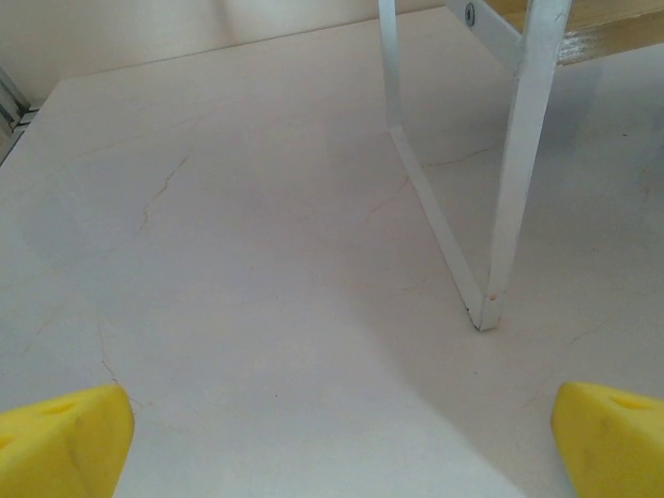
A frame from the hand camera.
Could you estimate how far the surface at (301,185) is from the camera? 340 millimeters
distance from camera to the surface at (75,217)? 358 millimeters
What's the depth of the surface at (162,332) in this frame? 270 millimeters
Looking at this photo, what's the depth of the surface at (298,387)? 233 millimeters
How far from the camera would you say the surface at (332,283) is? 274 millimeters
